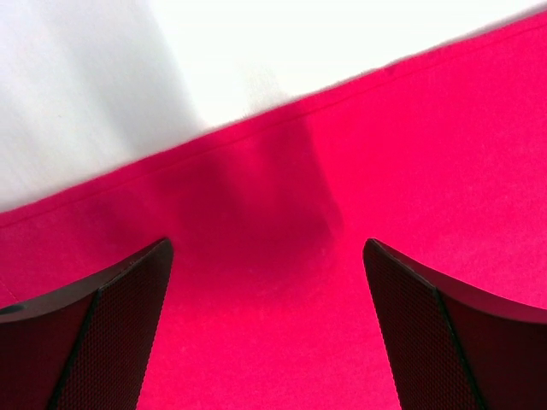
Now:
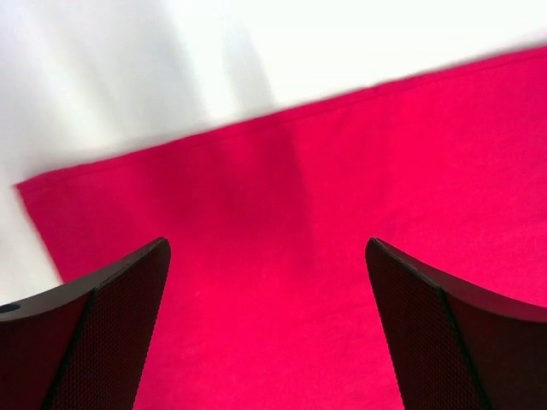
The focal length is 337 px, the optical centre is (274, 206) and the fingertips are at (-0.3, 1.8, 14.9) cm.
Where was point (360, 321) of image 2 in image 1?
[378, 351]
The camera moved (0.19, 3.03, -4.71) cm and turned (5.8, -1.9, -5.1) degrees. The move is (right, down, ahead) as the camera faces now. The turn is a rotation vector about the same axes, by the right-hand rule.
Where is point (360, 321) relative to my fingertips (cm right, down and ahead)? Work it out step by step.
Match in image 1: (378, 351)
Lens distortion: small
Corrected for the turn = (378, 351) rotated by (-5.8, 1.9, 5.1) degrees = (380, 405)
Parallax in y = 405 - 321 = 84 px
Pixels from centre = 405 - 206 = 199 px
Depth = (focal length * move down - pixels from centre * move ahead) / parallax = (337 * 3.03 - 199 * (-4.71)) / 84 = (1021.11 - (-937.29)) / 84 = 1958.4 / 84 = 23.3 cm
Right of the camera = (x - centre x) * depth / focal length = (360 - 274) * 23.3 / 337 = 5.9 cm
Down from the camera = (y - centre y) * depth / focal length = (321 - 206) * 23.3 / 337 = 8.0 cm
From the fingertips = (right, down, depth) - fingertips = (5.9, 8.0, 23.3) - (-0.3, 1.8, 14.9) = (6.2, 6.2, 8.4) cm
Between the fingers? no
